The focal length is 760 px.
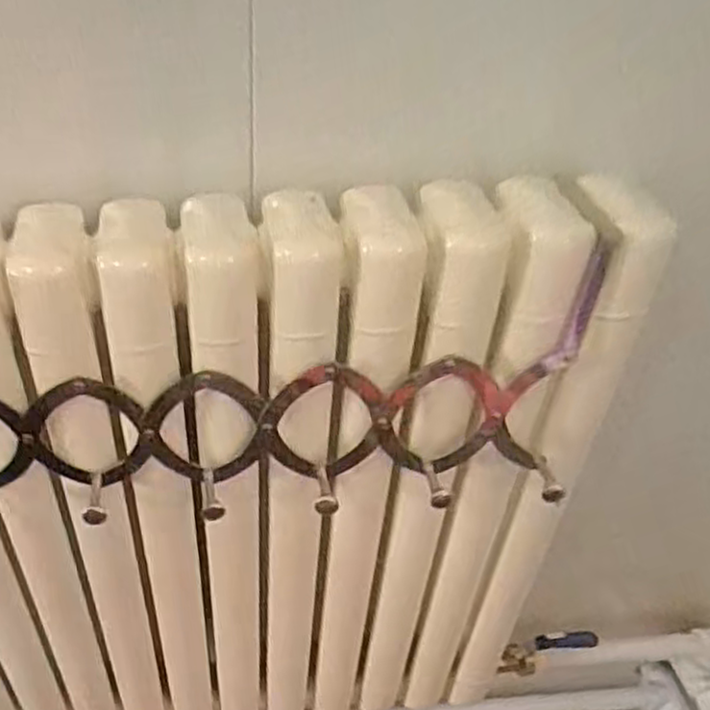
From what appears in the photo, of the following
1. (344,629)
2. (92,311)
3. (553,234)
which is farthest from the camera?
(344,629)

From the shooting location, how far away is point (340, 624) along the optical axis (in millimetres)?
819

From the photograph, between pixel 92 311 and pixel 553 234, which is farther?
pixel 553 234

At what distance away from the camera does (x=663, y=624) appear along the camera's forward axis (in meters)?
1.073

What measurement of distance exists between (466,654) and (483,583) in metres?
0.142

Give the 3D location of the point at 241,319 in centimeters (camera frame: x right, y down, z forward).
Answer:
(-8.3, -2.3, 54.4)

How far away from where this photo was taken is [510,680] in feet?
3.888

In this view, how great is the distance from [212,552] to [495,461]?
0.314 metres

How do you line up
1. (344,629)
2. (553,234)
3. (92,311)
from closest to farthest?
(92,311), (553,234), (344,629)

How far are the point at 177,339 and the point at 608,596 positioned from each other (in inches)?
31.35

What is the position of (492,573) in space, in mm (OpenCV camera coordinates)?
(140, 231, 791)

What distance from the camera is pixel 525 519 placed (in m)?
0.749

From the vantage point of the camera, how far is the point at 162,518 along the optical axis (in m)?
0.677

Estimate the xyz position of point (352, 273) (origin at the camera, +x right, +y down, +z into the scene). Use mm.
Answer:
(-6, -53, 542)

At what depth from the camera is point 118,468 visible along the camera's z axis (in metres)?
0.589

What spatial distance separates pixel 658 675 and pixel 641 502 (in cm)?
33.3

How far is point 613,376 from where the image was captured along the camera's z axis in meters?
0.645

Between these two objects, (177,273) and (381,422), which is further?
(381,422)

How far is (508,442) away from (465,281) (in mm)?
154

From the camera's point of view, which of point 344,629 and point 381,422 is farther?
point 344,629

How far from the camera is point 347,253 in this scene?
1.769 ft

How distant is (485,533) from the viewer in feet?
2.440
